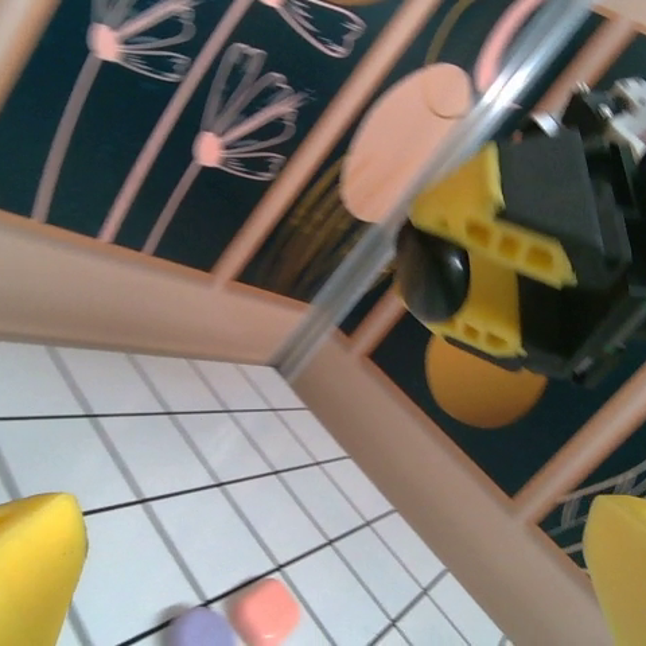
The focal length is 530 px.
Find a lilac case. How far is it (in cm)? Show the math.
Pixel: (202, 627)
Edge pixels: (170, 626), (229, 626)
Span in the image = 229 − 170 = 59 px
Actual span ≈ 4.2 cm
Distance = focal length × actual span ÷ span in the image = 530 × 4.2 ÷ 59 = 37.7 cm
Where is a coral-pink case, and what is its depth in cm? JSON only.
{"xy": [263, 613], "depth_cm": 40.6}
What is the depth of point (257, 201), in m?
0.649
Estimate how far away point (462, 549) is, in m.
0.763
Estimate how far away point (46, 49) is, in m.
0.393
